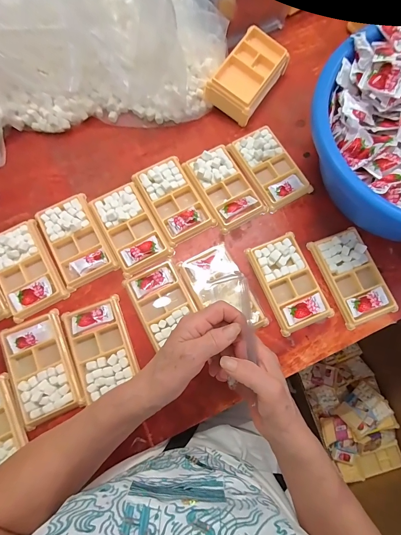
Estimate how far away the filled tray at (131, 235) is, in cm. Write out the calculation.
Opposite edges: (111, 191), (150, 266)
True span ~ 12.7 cm
Span in pixels = sqrt((150 - 111)**2 + (266 - 191)**2) = 85 px
Focal length ~ 280 px
Depth = focal length * true span / span in pixels = 280 * 12.7 / 85 = 41.8 cm
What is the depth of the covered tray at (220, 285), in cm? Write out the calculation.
Opposite edges: (213, 246), (257, 328)
True span ~ 13.3 cm
Span in pixels = sqrt((257 - 213)**2 + (328 - 246)**2) = 93 px
Depth = focal length * true span / span in pixels = 280 * 13.3 / 93 = 40.0 cm
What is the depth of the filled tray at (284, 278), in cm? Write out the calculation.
Opposite edges: (270, 241), (309, 325)
True span ~ 13.5 cm
Span in pixels = sqrt((309 - 270)**2 + (325 - 241)**2) = 93 px
Depth = focal length * true span / span in pixels = 280 * 13.5 / 93 = 40.6 cm
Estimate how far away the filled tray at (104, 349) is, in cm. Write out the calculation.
Opposite edges: (89, 305), (114, 388)
True span ~ 11.9 cm
Span in pixels = sqrt((114 - 89)**2 + (388 - 305)**2) = 87 px
Depth = focal length * true span / span in pixels = 280 * 11.9 / 87 = 38.3 cm
